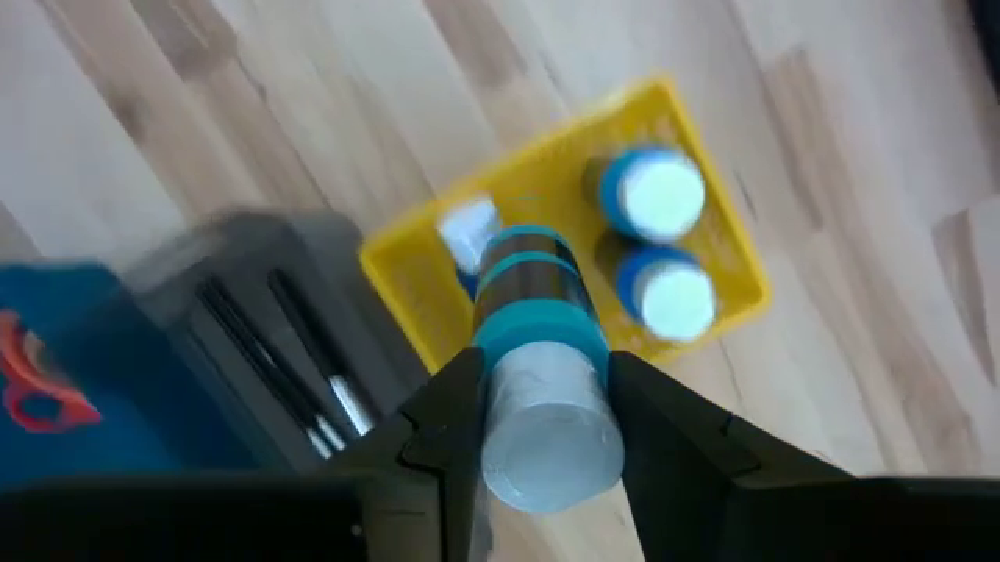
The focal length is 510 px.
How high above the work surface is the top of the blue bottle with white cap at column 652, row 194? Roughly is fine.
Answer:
about 4 in
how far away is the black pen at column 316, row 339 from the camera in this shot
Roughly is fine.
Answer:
about 12 in
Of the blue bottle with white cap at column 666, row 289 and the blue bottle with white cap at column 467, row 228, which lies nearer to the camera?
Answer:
the blue bottle with white cap at column 666, row 289
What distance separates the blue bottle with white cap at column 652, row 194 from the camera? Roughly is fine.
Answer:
about 7 in
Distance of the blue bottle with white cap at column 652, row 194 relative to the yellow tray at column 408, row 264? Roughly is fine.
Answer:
about 5 in
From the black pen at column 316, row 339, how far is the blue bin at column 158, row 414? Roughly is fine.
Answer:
about 3 in
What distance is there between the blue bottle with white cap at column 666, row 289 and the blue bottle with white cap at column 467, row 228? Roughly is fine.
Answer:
about 3 in
